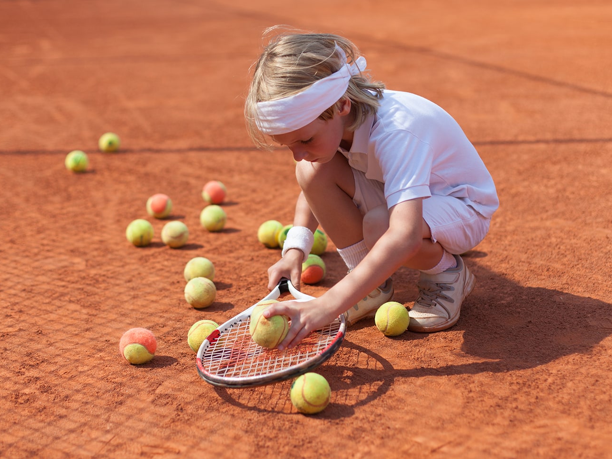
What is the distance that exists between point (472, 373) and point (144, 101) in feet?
17.6

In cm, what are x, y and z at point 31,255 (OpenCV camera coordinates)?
(-145, 14, 347)

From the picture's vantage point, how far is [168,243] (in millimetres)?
3521

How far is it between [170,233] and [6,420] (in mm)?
1498

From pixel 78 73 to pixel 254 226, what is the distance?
5397 mm

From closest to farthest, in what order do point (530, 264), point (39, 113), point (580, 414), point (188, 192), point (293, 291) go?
point (580, 414)
point (293, 291)
point (530, 264)
point (188, 192)
point (39, 113)

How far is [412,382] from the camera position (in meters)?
2.16

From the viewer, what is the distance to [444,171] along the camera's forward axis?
2.43 metres

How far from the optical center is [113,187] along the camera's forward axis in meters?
4.50

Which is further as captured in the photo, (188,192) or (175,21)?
(175,21)

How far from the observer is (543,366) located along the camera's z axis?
2169 millimetres

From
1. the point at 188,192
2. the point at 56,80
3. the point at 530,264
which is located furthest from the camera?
the point at 56,80

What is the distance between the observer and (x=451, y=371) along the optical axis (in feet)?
7.23

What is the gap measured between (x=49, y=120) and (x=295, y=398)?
501 centimetres

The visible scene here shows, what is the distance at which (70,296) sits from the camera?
299 centimetres

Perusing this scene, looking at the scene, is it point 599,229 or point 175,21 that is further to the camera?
point 175,21

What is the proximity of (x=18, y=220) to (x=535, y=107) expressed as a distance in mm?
4101

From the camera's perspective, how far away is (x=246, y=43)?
962cm

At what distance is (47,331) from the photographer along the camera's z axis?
2.70m

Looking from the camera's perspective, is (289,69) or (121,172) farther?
(121,172)

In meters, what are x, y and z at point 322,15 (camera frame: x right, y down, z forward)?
(0.30, -3.85, 11.71)

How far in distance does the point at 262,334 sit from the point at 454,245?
2.78 feet

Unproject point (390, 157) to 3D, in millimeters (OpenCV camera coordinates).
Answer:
(277, -239, 2140)
